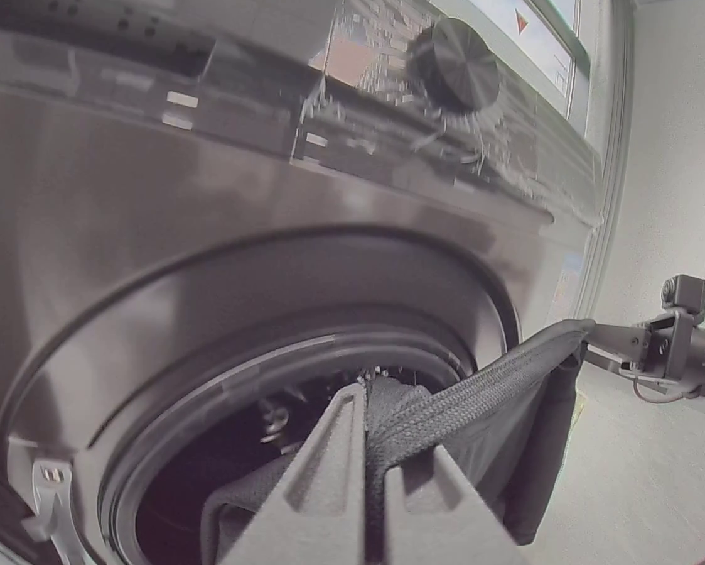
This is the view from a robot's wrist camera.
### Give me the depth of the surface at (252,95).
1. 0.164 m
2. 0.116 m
2

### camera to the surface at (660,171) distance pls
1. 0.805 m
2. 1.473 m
2

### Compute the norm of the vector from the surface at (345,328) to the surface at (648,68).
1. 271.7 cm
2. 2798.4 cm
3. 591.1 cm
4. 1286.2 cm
1

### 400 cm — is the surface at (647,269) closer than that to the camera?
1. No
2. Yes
2

